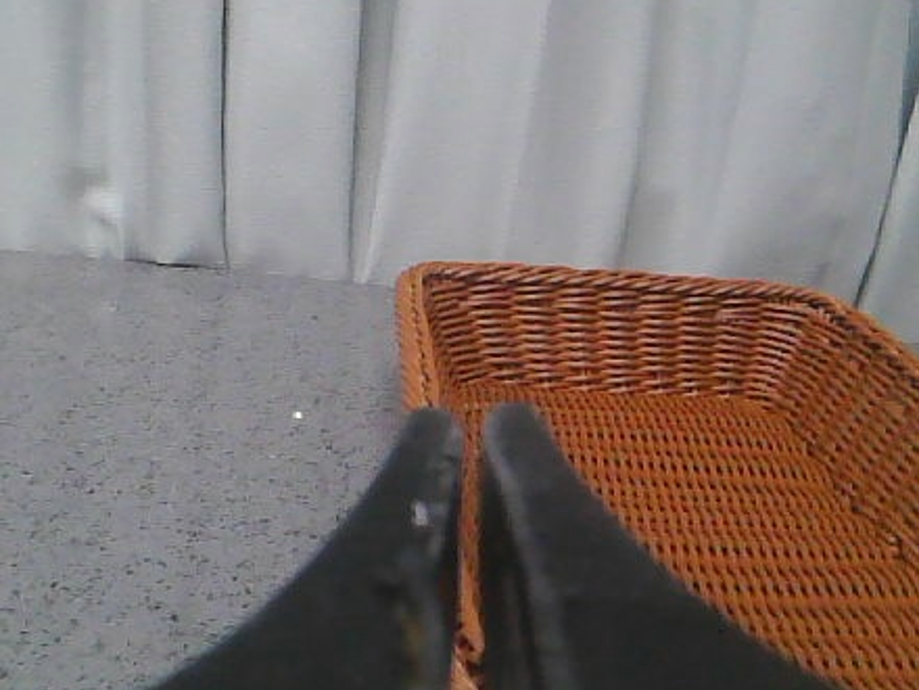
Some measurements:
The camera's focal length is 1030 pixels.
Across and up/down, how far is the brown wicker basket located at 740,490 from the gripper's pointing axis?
right: 123 mm, down: 191 mm
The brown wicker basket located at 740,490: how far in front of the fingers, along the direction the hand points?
285 mm
